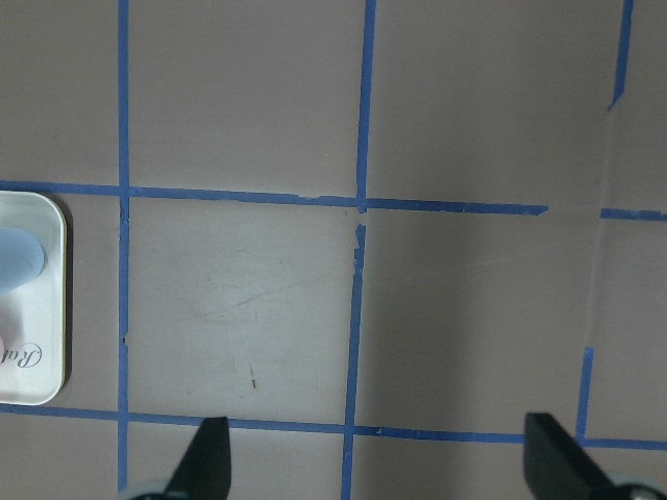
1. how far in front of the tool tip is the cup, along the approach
0.304 m
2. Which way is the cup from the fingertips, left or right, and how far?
left by 0.316 m
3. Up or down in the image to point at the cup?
up
